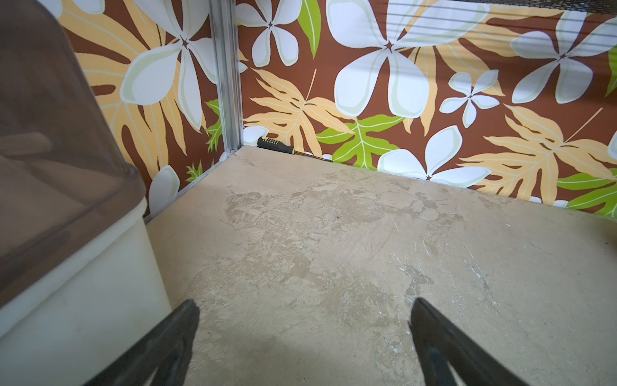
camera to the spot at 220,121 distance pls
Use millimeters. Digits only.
504
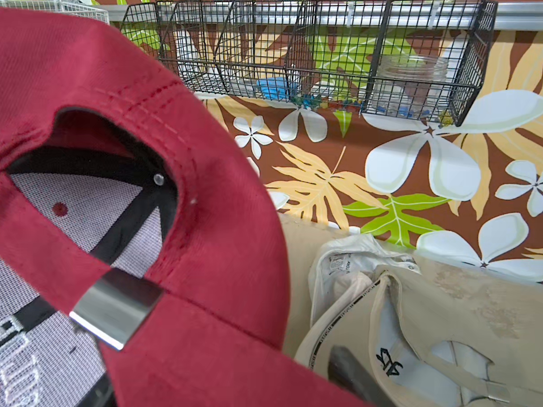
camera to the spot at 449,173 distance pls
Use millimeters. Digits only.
588
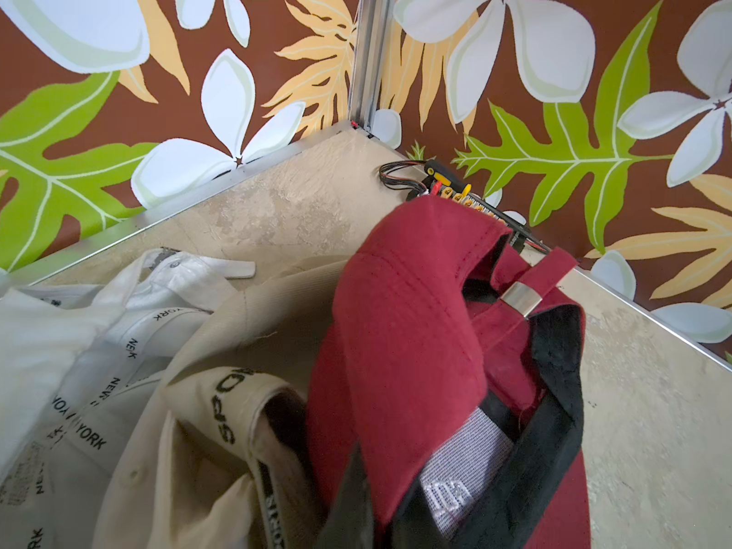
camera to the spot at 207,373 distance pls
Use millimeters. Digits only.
126
